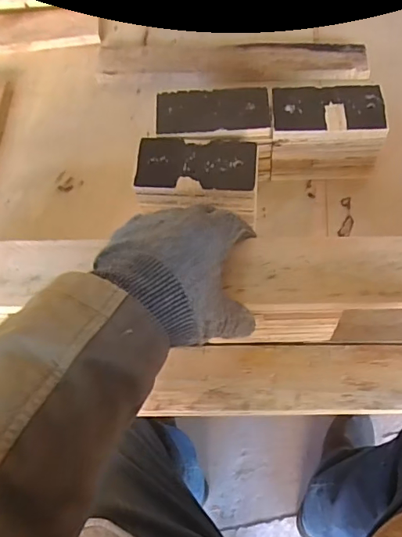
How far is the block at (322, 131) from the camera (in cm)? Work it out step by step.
Opposite edges: (272, 132), (388, 131)
True span ≈ 12.8 cm
Apparent span = √((388 − 272)² + (132 − 131)²) = 116 px
Focal length ≈ 470 px
Distance from the camera = focal length × true span ÷ apparent span = 470 × 12.8 ÷ 116 = 51.9 cm
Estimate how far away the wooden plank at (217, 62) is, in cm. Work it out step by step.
Opposite edges: (98, 62), (367, 62)
True span ≈ 34.7 cm
Apparent span = 367 − 98 = 269 px
Distance from the camera = focal length × true span ÷ apparent span = 470 × 34.7 ÷ 269 = 60.6 cm
